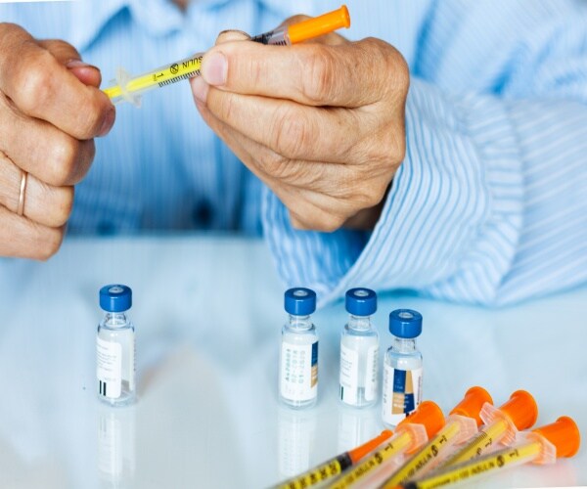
What's the range from the camera to the gold wedding ring? Round it. Reply in plain English.
The camera depth at the gold wedding ring is 0.60 meters.
Tell me if the insulin vial @ (x=299, y=350) would slide into a 0.03 meters opening without touching the sides.
yes
Which measures more along its longest side: the gold wedding ring or the syringe @ (x=194, y=62)? Reply in plain English.
When sizing up the gold wedding ring and the syringe @ (x=194, y=62), the larger one is the syringe.
For this image, determine the depth of the orange syringe cap @ (x=319, y=25). Round it. Reply in plain English.
In this image, the depth of the orange syringe cap @ (x=319, y=25) is roughly 0.52 meters.
Sanity check: how long is the insulin vial @ (x=299, y=350) really? Round it. Reply in plain English.
At its longest, the insulin vial @ (x=299, y=350) measures roughly 0.05 meters.
How far does the syringe @ (x=194, y=62) lie from the point of view of this shot? Round it. Reply in plain English.
From the look of it, the syringe @ (x=194, y=62) is 0.55 meters from the camera.
